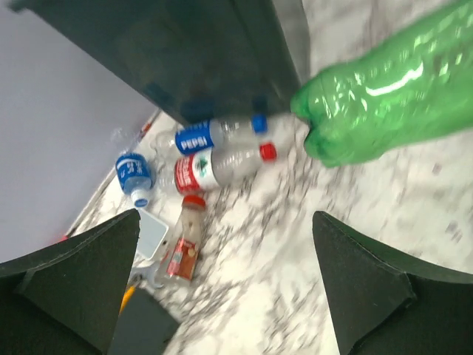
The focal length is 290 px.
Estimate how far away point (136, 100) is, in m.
0.685
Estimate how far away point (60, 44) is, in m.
0.537
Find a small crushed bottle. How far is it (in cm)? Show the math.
Pixel: (178, 264)
Edge pixels: (172, 282), (200, 197)
Size in pixels = √((200 - 172)² + (282 - 197)²) = 89 px
Actual size ≈ 14.3 cm
Depth = focal length × actual size / size in pixels = 290 × 14.3 / 89 = 46.6 cm
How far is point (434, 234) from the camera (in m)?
0.351
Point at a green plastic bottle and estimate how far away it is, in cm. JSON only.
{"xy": [406, 92], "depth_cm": 13.3}
